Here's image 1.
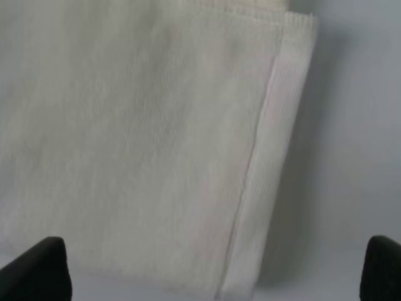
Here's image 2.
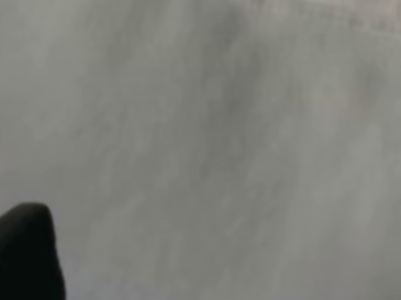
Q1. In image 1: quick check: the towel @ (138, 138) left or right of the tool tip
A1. left

